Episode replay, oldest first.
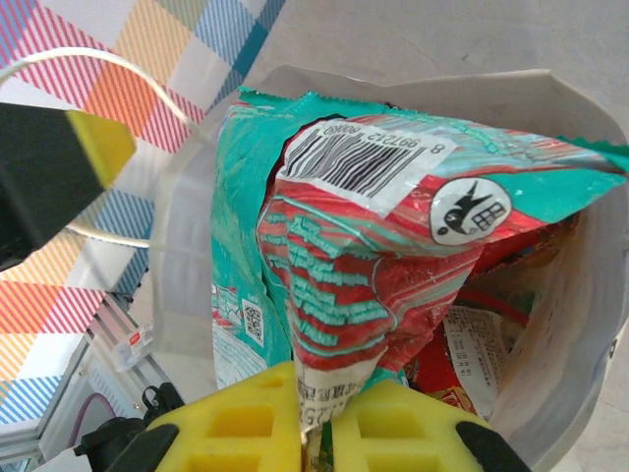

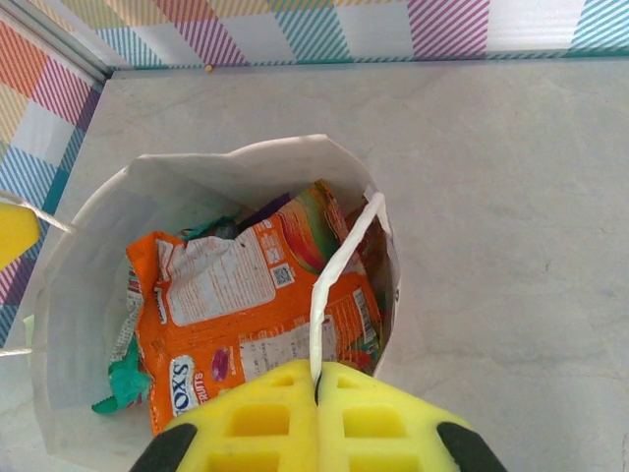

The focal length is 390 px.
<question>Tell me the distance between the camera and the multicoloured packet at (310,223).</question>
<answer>21.4 centimetres</answer>
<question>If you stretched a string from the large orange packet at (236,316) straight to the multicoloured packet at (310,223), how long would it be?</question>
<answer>6.5 centimetres</answer>
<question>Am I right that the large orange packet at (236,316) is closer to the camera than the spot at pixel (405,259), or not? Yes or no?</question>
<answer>yes</answer>
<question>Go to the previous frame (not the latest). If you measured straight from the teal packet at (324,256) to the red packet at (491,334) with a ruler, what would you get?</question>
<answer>24.9 centimetres</answer>
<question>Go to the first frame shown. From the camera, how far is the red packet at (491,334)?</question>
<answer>26.8 centimetres</answer>
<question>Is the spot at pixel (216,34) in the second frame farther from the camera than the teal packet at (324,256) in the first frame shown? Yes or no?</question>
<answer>yes</answer>
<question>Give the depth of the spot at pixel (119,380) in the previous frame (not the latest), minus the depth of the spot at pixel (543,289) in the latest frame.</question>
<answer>21.9 centimetres</answer>
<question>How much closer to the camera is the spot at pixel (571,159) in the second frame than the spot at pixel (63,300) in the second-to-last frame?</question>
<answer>20.8 centimetres</answer>
